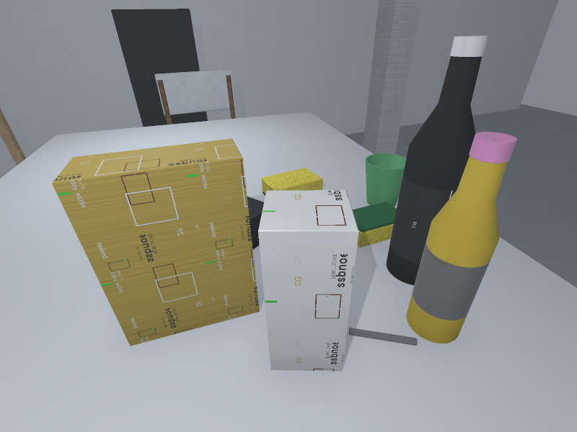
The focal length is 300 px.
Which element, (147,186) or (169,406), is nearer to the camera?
(147,186)

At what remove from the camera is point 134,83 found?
5.975ft

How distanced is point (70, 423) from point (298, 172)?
0.539m

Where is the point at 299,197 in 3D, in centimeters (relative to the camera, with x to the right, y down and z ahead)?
(1.0, -1.7, 27.1)

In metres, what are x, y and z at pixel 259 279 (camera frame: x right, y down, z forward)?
(-0.043, 0.093, 0.443)

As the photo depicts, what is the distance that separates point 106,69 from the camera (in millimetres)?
2356

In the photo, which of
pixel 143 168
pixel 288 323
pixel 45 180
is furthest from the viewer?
pixel 45 180

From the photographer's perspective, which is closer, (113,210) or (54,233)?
(113,210)

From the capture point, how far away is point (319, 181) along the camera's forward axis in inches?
25.27

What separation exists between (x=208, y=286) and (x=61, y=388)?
6.99 inches

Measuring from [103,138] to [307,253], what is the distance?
1100 mm

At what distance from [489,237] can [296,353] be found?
8.43 inches

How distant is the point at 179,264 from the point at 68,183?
124 millimetres

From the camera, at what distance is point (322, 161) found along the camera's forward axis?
828 mm

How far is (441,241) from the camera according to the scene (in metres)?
0.290

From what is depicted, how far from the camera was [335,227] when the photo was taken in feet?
0.749

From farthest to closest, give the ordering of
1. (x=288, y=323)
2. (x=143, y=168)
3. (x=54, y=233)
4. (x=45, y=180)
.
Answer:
(x=45, y=180), (x=54, y=233), (x=288, y=323), (x=143, y=168)

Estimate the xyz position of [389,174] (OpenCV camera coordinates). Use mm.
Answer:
(186, -76, 553)

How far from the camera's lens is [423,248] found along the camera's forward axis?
0.390m

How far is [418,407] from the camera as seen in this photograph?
288 millimetres

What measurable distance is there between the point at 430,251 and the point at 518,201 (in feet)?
7.435

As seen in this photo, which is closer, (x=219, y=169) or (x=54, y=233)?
(x=219, y=169)

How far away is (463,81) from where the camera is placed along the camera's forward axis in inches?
12.02
